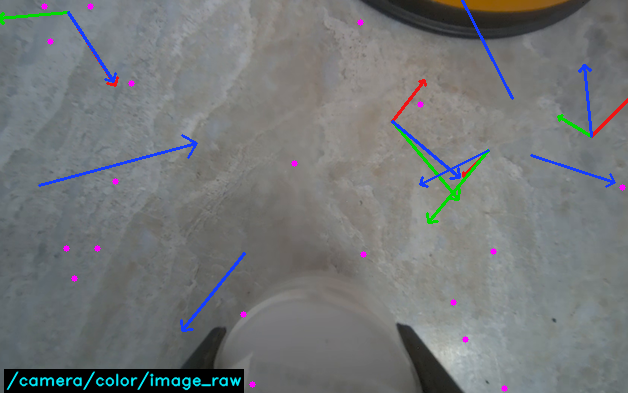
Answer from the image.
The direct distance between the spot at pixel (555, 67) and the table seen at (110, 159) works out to 10 inches.
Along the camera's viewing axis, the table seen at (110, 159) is 5 inches out.
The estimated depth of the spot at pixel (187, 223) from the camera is 5 inches.
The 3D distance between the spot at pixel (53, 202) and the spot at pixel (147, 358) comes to 3 inches.
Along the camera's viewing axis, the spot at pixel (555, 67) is 6 inches out.
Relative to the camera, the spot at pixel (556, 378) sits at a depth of 5 inches.
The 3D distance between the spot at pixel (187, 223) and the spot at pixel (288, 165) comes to 2 inches.
